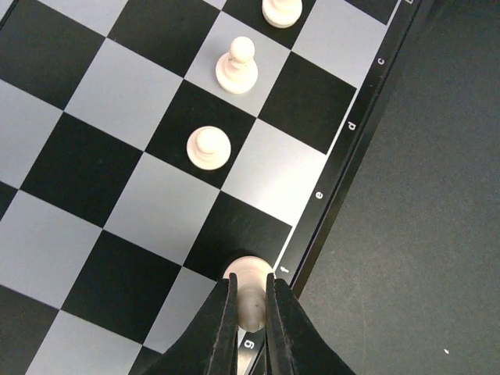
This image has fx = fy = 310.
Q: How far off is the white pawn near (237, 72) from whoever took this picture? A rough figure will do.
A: 11 cm
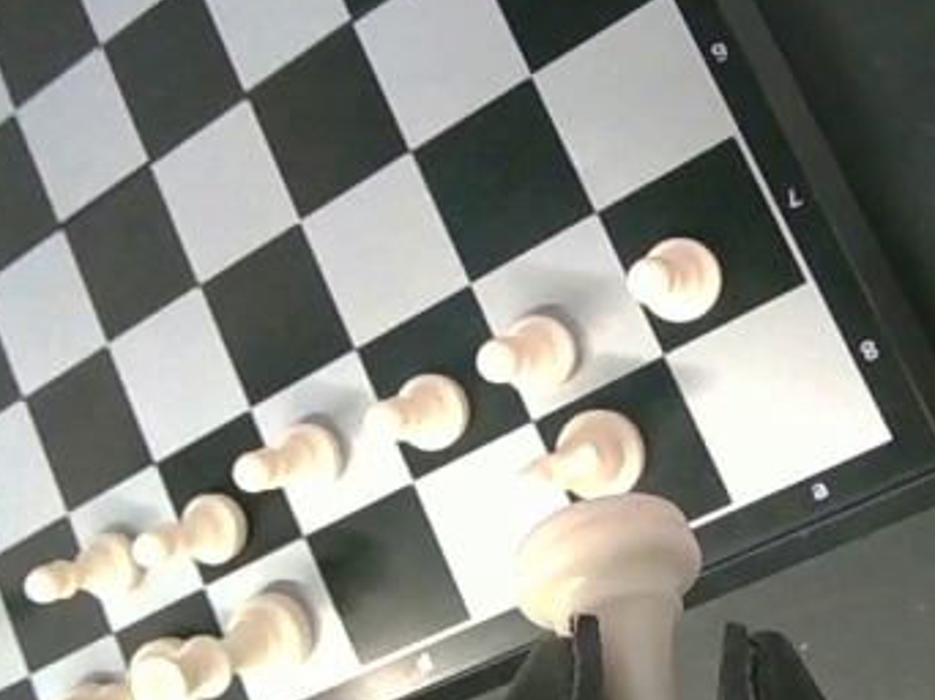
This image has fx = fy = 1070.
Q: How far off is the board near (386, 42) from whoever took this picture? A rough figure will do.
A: 23 cm
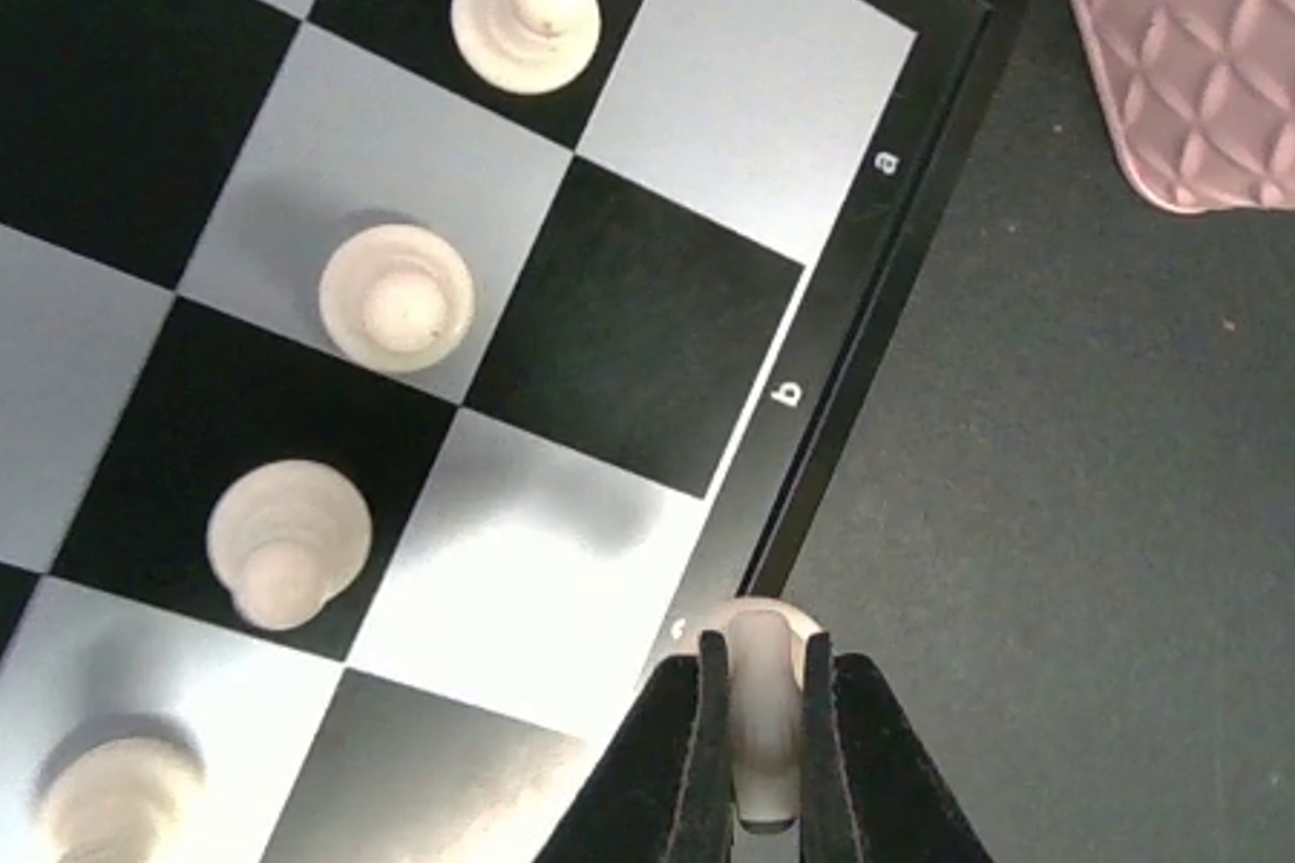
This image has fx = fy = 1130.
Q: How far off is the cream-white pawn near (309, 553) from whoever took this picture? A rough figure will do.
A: 10 cm
